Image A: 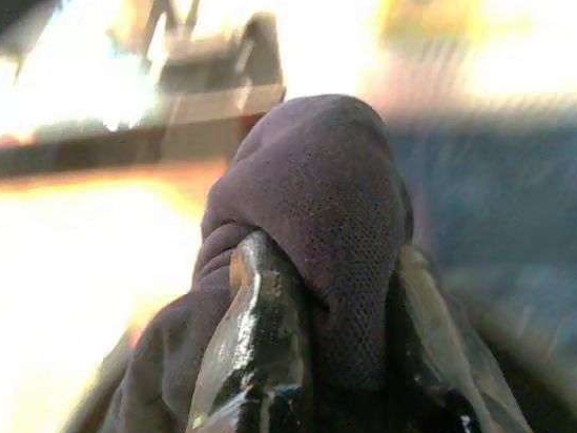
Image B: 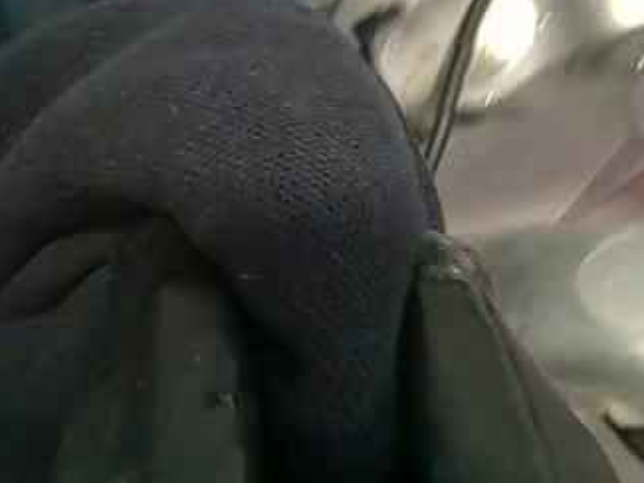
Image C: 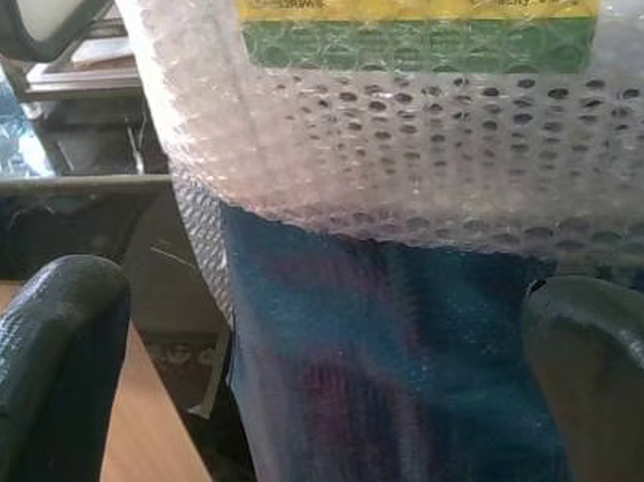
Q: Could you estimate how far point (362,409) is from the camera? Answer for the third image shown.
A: 296mm
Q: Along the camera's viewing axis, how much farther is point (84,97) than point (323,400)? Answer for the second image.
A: 23mm
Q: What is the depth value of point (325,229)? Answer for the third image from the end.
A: 69mm
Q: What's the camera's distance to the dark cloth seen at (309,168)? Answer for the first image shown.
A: 78mm
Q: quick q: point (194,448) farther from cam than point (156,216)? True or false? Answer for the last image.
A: True
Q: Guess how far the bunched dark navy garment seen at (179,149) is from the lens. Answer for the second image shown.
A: 75mm
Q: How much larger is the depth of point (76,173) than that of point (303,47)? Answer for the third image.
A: 227mm
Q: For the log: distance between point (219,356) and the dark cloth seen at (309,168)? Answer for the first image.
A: 36mm
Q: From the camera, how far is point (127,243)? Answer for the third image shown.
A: 411mm
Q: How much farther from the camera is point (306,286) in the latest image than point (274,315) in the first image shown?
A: 198mm
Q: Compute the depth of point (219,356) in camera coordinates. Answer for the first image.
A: 61mm
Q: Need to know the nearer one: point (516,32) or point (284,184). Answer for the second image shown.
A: Point (284,184)
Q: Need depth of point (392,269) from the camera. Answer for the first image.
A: 70mm
